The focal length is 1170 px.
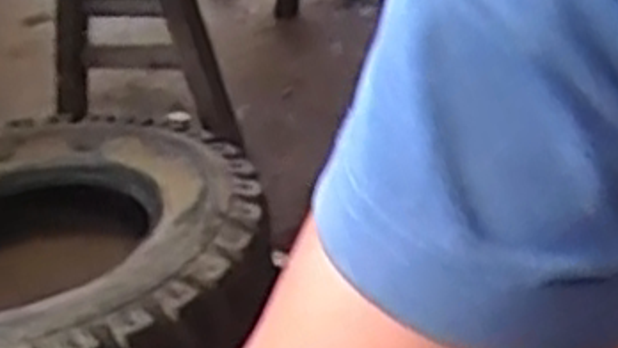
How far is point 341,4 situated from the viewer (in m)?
2.12

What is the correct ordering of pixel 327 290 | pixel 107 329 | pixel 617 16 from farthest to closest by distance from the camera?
pixel 107 329 > pixel 327 290 > pixel 617 16

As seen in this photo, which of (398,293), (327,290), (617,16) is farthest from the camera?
(327,290)

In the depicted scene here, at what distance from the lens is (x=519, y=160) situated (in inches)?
10.09

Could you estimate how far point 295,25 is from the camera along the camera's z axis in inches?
82.84

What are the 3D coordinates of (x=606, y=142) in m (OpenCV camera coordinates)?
(0.061, -0.006, 0.252)

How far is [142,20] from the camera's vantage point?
4.615 ft

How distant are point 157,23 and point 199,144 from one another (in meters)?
0.23

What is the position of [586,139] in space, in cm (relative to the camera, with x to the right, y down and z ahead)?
(5.8, -0.7, 25.3)

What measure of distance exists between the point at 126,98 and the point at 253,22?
47.4cm

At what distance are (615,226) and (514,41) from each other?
4.5cm

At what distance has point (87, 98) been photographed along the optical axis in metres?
1.62

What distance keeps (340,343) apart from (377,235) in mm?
31

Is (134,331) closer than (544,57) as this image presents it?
No

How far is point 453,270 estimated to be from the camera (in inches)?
10.34

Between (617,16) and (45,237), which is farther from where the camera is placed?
(45,237)

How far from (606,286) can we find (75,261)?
1071 millimetres

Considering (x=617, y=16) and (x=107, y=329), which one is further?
(x=107, y=329)

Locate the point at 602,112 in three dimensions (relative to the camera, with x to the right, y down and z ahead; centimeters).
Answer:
(6.0, -1.3, 25.0)

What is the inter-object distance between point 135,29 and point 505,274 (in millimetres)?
1184

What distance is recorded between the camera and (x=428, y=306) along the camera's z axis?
10.46 inches

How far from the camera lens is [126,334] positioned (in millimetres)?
926

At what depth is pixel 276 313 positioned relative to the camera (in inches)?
12.53
